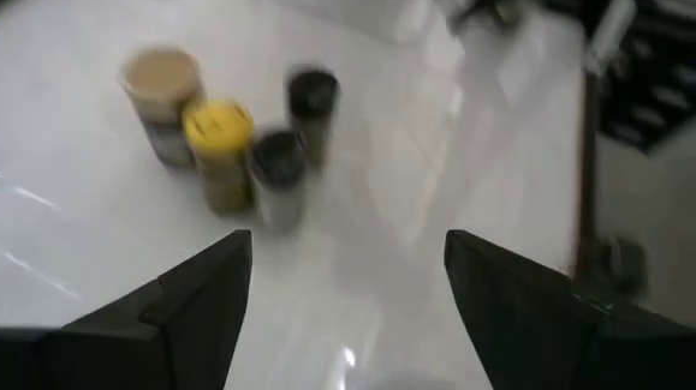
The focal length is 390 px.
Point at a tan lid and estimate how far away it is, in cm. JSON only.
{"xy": [160, 72], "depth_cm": 30.3}
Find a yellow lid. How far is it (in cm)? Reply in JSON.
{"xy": [219, 121], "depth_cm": 28.3}
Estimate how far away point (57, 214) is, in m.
0.351
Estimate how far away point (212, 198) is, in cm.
33.7
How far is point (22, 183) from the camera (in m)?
0.365
